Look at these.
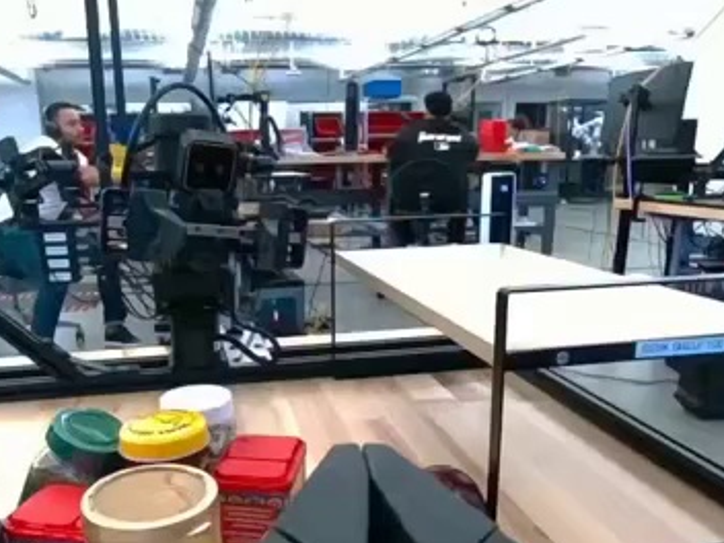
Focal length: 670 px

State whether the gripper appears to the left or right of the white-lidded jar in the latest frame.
right
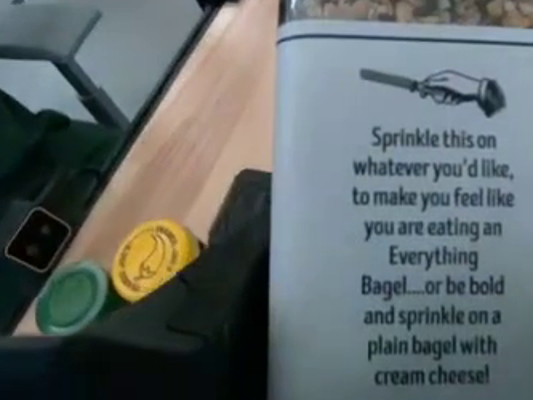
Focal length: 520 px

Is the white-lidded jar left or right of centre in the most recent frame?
right
